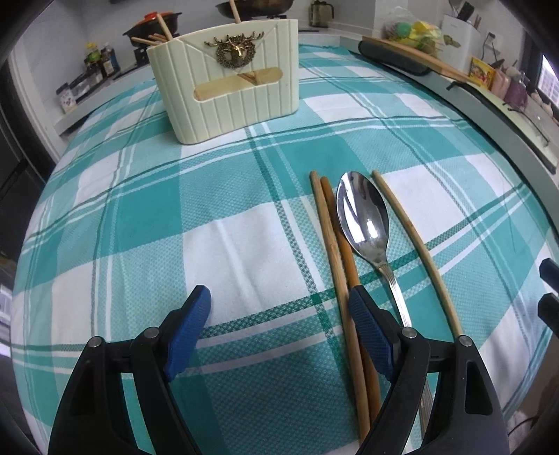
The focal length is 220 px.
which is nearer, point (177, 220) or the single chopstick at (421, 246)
single chopstick at (421, 246)
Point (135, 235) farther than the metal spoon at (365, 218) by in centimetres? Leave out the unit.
2.3
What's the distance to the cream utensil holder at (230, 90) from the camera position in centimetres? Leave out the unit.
18.3
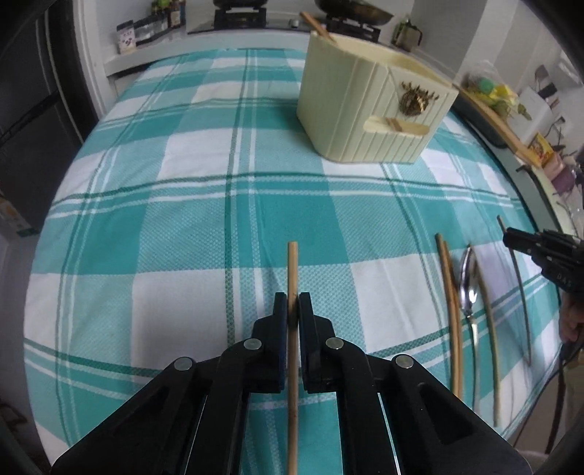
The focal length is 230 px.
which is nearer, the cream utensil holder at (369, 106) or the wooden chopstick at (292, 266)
wooden chopstick
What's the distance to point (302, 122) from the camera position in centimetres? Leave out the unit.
25.9
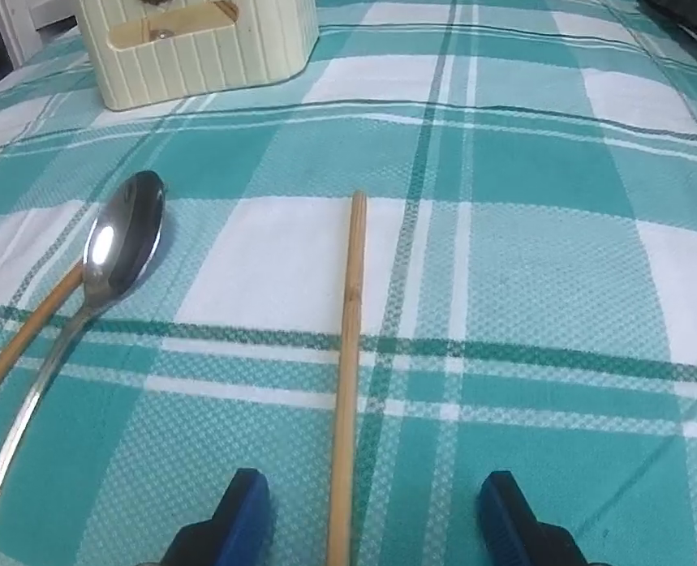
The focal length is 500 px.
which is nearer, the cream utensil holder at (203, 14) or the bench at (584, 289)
bench
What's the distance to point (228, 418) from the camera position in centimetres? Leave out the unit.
14.4
